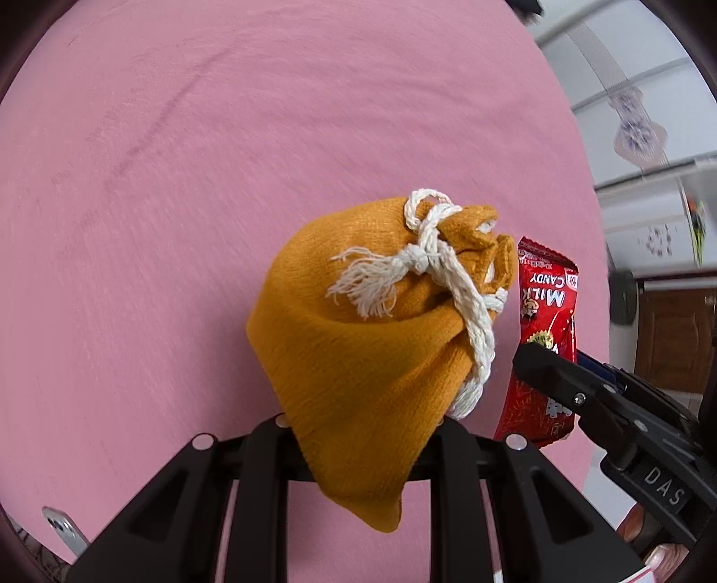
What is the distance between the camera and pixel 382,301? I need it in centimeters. About 8.0 cm.
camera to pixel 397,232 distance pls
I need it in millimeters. About 87 mm.
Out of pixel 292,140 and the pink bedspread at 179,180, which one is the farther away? Pixel 292,140.
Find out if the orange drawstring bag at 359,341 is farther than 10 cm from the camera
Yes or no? No.
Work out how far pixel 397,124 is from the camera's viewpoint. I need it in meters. About 0.222 m.
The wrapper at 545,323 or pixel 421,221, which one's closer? Pixel 421,221.
